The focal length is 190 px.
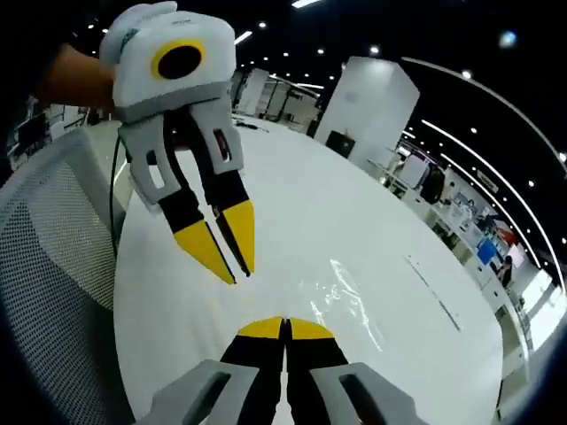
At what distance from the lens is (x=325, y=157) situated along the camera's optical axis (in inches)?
38.92

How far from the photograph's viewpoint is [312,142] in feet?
4.222

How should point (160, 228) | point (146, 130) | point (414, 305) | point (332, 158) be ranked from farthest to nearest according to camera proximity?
point (332, 158), point (414, 305), point (160, 228), point (146, 130)

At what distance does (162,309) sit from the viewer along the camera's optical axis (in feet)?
0.479

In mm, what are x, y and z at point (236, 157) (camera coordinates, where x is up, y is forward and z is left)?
(45, 116, 31)

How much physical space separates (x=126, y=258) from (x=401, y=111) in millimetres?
3084

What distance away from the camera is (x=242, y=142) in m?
0.651

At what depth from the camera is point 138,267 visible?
0.544 ft

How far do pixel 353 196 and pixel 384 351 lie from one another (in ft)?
1.721

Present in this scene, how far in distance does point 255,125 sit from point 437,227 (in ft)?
12.805

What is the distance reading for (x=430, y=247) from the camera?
1.889 feet

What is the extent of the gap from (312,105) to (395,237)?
532.1 centimetres

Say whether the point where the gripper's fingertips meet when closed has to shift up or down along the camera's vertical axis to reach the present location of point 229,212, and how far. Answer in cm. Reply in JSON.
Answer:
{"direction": "up", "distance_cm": 6.3}

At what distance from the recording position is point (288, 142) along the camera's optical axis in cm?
95.0

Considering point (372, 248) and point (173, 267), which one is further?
point (372, 248)

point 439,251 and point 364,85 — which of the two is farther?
point 364,85

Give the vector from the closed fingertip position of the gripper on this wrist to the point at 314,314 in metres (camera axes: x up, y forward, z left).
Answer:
(-0.056, 0.082, -0.026)

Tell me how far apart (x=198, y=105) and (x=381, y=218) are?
2.005ft

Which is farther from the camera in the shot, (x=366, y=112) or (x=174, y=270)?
(x=366, y=112)

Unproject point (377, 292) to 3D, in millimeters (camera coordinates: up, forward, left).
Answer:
(-118, 280, -162)

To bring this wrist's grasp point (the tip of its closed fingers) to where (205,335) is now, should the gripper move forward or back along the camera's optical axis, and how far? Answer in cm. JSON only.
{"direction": "forward", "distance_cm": 1.9}

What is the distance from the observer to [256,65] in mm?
4018

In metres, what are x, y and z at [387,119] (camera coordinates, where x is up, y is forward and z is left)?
(1.441, 2.001, -1.425)

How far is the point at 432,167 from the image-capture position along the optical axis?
1715 mm

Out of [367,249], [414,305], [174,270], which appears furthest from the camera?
[367,249]

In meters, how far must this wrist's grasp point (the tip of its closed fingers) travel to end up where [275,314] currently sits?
0.083

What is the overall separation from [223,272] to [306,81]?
6.067 m
